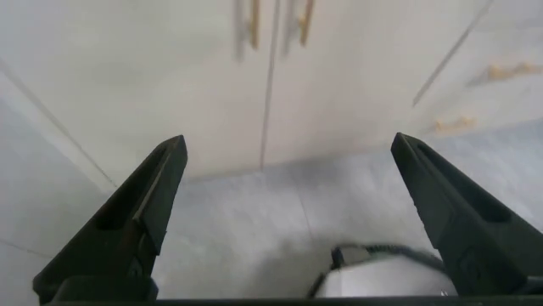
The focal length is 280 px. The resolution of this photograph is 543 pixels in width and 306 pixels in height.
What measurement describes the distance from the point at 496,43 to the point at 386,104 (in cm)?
26.0

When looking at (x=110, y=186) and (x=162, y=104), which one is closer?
(x=162, y=104)

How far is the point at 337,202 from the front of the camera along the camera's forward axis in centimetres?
90.7

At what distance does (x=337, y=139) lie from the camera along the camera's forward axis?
800 mm

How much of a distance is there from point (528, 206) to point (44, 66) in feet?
4.747

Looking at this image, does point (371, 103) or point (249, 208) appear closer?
point (371, 103)

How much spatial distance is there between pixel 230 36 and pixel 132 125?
26.7 centimetres

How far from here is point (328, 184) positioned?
93.8 cm

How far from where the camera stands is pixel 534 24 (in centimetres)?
59.3

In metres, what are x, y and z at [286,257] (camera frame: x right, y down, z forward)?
(0.054, 0.298, 0.803)

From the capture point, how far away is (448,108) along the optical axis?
31.79 inches

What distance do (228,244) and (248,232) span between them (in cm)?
6.6

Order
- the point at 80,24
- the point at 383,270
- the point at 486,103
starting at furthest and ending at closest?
the point at 486,103, the point at 383,270, the point at 80,24

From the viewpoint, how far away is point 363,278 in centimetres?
57.4

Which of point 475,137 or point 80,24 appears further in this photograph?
point 475,137

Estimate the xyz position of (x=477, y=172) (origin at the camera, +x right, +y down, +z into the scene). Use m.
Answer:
(0.798, 0.068, 1.037)

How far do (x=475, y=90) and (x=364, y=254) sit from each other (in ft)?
1.860

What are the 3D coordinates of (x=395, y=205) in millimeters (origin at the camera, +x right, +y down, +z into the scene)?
(429, 168, 921)

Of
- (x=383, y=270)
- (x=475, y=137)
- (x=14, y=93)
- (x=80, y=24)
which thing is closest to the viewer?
(x=80, y=24)

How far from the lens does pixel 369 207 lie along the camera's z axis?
908 millimetres

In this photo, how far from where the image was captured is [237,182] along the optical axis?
0.909 metres

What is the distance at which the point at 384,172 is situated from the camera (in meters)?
0.986

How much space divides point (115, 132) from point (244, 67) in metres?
0.289
